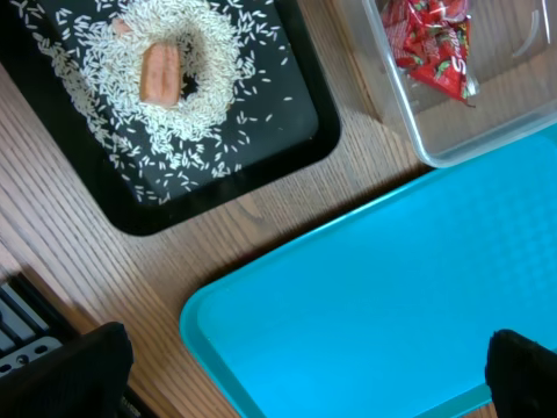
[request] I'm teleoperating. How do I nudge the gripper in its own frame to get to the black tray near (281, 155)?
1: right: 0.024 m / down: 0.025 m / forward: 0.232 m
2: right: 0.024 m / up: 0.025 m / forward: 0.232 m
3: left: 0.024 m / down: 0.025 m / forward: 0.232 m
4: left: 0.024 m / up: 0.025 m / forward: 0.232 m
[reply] 3
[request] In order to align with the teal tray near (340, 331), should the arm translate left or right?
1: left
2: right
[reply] 2
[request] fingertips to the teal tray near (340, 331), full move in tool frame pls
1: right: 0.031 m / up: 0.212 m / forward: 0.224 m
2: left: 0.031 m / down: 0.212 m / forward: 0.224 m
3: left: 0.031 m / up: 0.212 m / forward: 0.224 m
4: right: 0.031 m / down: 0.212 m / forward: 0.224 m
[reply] 4
